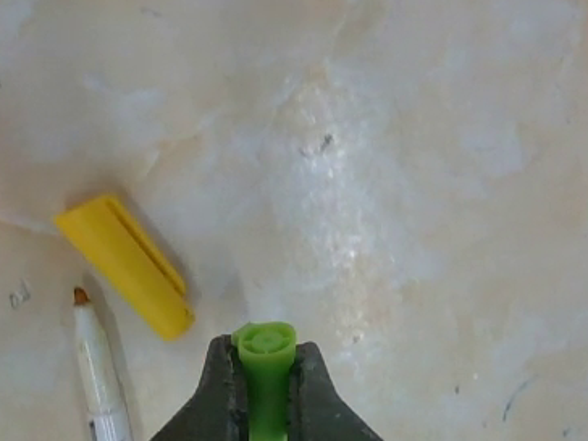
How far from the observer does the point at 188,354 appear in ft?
0.555

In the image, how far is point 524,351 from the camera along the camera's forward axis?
0.199 metres

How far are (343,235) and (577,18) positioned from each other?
0.281ft

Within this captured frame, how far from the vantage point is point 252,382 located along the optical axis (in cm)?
12.2

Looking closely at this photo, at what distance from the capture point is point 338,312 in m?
0.178

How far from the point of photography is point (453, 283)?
186 millimetres

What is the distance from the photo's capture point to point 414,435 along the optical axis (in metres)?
0.196

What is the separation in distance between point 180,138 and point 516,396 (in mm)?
135

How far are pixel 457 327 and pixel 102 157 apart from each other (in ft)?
0.371

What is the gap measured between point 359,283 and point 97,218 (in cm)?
7.4

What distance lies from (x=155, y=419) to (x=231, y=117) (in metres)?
0.085

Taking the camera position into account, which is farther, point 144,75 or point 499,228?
point 499,228

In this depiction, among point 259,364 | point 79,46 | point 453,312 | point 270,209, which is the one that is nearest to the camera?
point 259,364

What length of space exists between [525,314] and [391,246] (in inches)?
2.07

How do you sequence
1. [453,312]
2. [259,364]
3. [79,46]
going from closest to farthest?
[259,364] → [79,46] → [453,312]

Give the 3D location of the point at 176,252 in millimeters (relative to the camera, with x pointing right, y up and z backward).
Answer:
(-30, -8, -162)

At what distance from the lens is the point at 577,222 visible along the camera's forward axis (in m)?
0.192

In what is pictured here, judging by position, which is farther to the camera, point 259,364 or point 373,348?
point 373,348

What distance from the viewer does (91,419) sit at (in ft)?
0.521

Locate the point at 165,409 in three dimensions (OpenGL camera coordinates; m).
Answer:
(-0.036, -0.053, -0.171)

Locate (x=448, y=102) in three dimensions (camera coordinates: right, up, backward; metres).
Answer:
(0.041, 0.031, -0.172)

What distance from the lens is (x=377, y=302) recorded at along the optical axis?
0.593 ft

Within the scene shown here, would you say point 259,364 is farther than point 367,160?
No
